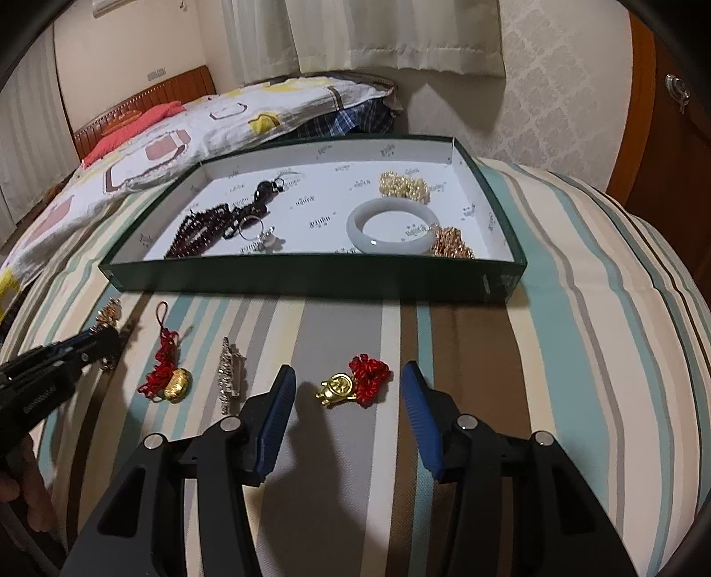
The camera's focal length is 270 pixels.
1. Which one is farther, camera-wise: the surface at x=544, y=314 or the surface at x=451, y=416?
the surface at x=544, y=314
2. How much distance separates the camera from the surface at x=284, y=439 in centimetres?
11.3 centimeters
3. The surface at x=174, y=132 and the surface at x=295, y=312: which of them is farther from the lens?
the surface at x=174, y=132
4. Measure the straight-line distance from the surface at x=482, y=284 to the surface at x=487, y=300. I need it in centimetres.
1.6 centimeters
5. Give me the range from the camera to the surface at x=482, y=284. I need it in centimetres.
13.5 centimeters
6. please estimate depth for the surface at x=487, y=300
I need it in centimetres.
14.5 centimeters
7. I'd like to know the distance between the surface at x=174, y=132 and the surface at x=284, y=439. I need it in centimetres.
84.1 centimeters
